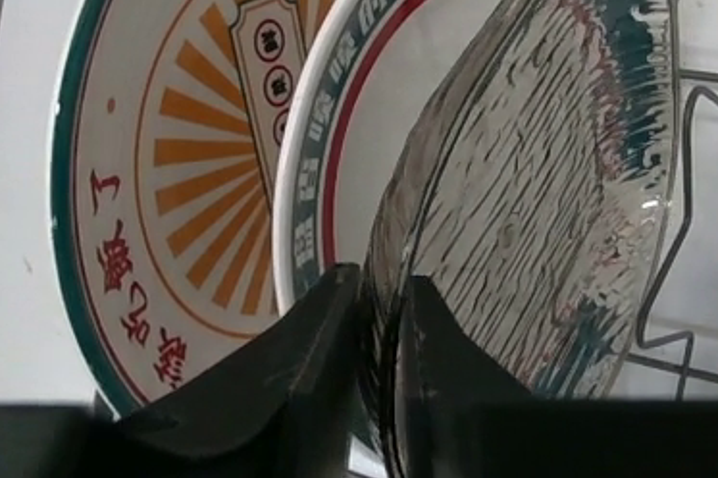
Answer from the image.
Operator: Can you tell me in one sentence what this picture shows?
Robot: Dark gripper fingers pinch the edge of a clear, ridged plate in front of two decorated plates with Chinese characters, with a wire rack at the side.
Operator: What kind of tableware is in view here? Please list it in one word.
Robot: Plates
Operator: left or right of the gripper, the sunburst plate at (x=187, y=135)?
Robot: left
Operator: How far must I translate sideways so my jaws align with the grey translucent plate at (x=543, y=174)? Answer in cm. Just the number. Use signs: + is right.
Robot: +3.8
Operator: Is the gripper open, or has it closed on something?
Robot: Closed on a clear plate
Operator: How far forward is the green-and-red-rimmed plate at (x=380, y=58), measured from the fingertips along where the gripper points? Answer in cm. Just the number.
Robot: 7.1
